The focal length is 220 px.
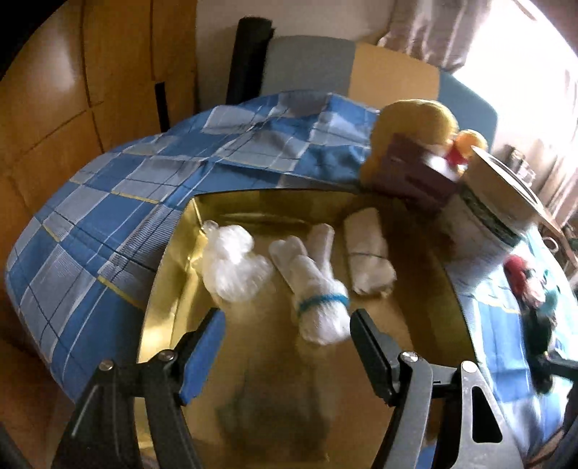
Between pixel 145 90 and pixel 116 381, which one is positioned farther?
pixel 145 90

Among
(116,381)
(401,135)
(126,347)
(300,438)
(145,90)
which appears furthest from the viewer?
(145,90)

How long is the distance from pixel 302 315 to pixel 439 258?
0.156 m

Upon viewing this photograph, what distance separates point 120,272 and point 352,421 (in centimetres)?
30.5

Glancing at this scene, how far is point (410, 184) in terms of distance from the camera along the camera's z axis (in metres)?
0.236

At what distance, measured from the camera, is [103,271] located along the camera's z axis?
22.2 centimetres

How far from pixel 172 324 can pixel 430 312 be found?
0.268m

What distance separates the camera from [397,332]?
0.196 m

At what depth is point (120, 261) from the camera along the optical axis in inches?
9.23

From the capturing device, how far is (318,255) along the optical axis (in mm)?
202

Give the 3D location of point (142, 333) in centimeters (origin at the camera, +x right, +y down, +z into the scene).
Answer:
(-10.9, 6.2, 13.5)

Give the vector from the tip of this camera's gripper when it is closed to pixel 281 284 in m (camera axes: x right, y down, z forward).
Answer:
(-0.005, -0.001, 0.097)

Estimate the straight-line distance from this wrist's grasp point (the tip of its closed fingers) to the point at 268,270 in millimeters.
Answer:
76

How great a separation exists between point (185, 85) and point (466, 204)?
132.7cm

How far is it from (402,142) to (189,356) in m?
0.296

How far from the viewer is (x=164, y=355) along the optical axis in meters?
0.070

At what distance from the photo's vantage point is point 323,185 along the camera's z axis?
0.347m

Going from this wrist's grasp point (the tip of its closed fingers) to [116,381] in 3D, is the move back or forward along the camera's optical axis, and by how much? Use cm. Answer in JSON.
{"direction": "back", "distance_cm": 7.6}

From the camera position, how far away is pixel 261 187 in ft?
1.105

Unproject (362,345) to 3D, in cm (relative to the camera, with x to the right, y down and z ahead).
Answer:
(3.5, 4.3, 9.2)

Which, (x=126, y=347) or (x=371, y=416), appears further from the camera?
(x=126, y=347)

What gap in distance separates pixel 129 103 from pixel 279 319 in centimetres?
102.1

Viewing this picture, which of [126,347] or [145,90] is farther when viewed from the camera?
[145,90]

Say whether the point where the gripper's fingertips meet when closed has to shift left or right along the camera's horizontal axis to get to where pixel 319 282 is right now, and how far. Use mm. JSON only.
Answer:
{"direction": "right", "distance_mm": 26}

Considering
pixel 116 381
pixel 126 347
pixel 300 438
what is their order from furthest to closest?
pixel 126 347
pixel 300 438
pixel 116 381

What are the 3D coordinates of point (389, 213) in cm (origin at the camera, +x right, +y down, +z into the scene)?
(13.3, -5.1, 26.3)

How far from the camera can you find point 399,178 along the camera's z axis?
0.240m
